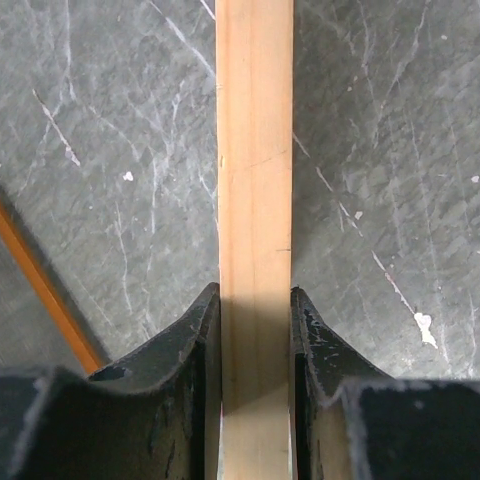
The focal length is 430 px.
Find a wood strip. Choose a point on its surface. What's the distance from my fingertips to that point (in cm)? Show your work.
Where the fingertips would meet: pixel (262, 293), depth ≈ 14.9 cm
Wood strip: pixel (253, 22), depth ≈ 10.9 cm
Ahead = object depth - fingertip depth = 10.9 - 14.9 = -4.0 cm
Right of the fingertips ≈ -0.1 cm
Down from the fingertips ≈ -7.3 cm
Straight-line distance = √(ahead² + right² + down²) = √((-4.0)² + (-0.1)² + (-7.3)²) = 8.3 cm
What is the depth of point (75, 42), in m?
0.478
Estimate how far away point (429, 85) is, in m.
0.397
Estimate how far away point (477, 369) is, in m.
0.427
